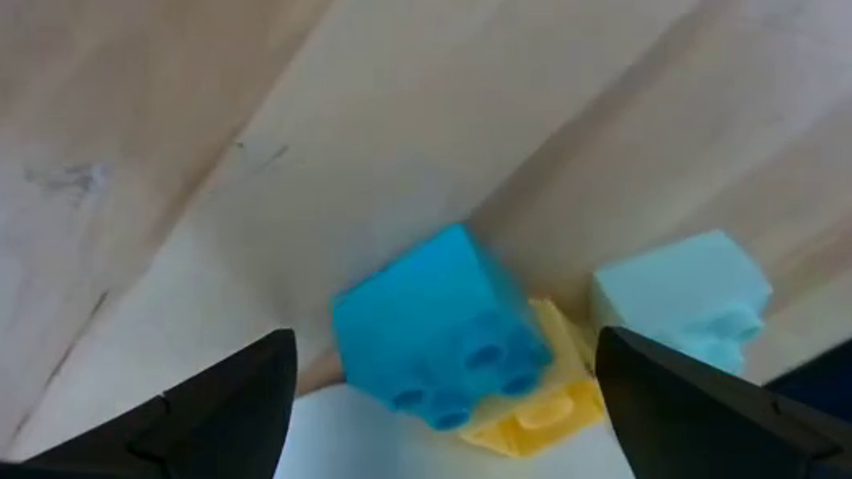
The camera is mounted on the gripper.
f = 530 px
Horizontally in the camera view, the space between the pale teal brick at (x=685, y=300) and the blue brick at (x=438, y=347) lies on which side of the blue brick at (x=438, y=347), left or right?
right
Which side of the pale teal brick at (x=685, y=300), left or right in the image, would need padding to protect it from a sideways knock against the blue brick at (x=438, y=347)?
left
